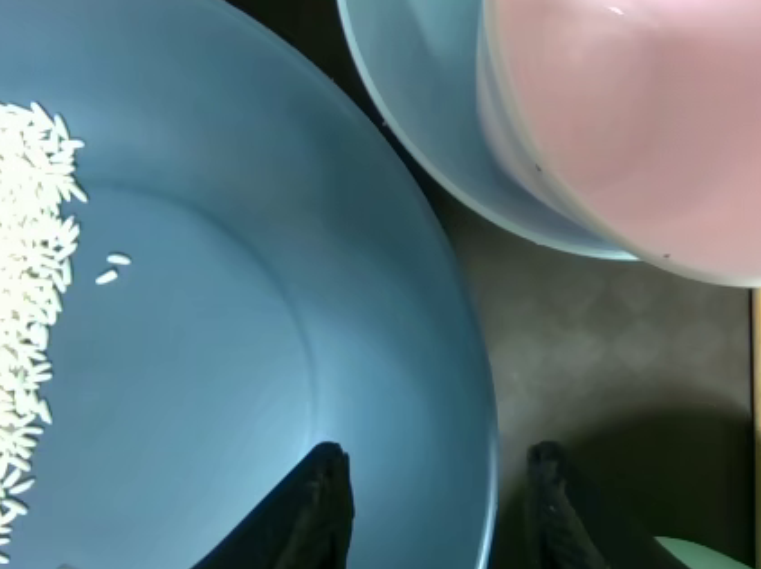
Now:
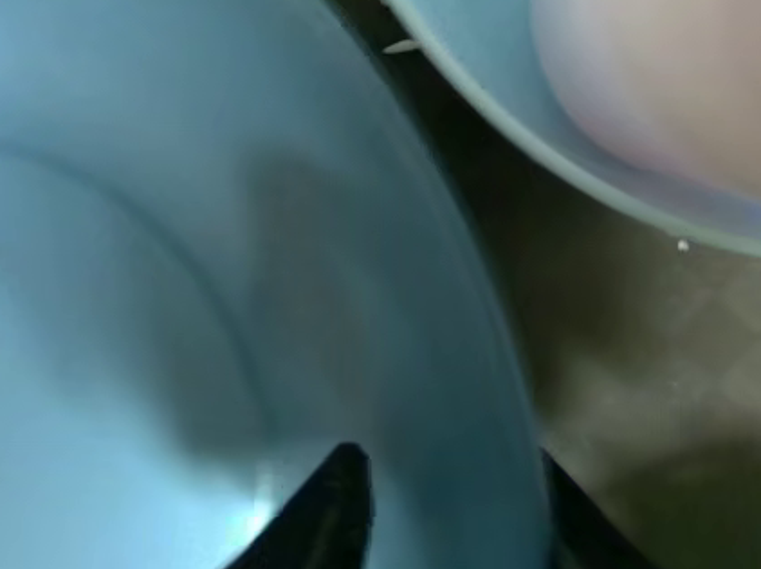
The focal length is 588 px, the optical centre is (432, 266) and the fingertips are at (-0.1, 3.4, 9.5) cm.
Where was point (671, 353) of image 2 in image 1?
[578, 327]
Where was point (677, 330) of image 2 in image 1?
[581, 311]
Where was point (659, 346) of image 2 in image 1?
[569, 323]
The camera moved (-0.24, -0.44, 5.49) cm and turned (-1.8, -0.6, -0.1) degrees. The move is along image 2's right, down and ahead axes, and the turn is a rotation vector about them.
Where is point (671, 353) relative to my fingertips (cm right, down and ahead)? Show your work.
In image 1: (578, 327)
Lens distortion: small
With the camera's turn undone = (578, 327) rotated by (1.8, 0.6, 0.1) degrees = (584, 309)
Parallax in x = 584 - 671 = -87 px
Pixels from centre = 584 - 432 = 152 px
Depth = (focal length * move right - pixels from centre * move ahead) / parallax = (588 * (-0.24) - 152 * 5.49) / (-87) = (-141.12 - 834.48) / (-87) = -975.6 / (-87) = 11.2 cm
Right of the camera = (x - centre x) * depth / focal length = (671 - 432) * 11.2 / 588 = 4.6 cm
Down from the camera = (y - centre y) * depth / focal length = (353 - 266) * 11.2 / 588 = 1.7 cm
Offset = (right, down, depth) - fingertips = (4.6, 1.7, 11.2) - (-0.1, 3.4, 9.5) = (4.7, -1.7, 1.7) cm
Is that point where the fingertips would close? no
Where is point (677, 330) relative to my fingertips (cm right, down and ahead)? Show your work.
In image 1: (581, 311)
Lens distortion: small
With the camera's turn undone = (581, 311) rotated by (1.8, 0.6, 0.1) degrees = (587, 293)
Parallax in x = 587 - 677 = -90 px
Pixels from centre = 587 - 432 = 155 px
Depth = (focal length * move right - pixels from centre * move ahead) / parallax = (588 * (-0.24) - 155 * 5.49) / (-90) = (-141.12 - 850.95) / (-90) = -992.07 / (-90) = 11.0 cm
Right of the camera = (x - centre x) * depth / focal length = (677 - 432) * 11.0 / 588 = 4.6 cm
Down from the camera = (y - centre y) * depth / focal length = (330 - 266) * 11.0 / 588 = 1.2 cm
Offset = (right, down, depth) - fingertips = (4.6, 1.2, 11.0) - (-0.1, 3.4, 9.5) = (4.7, -2.2, 1.5) cm
Is that point where the fingertips would close? no
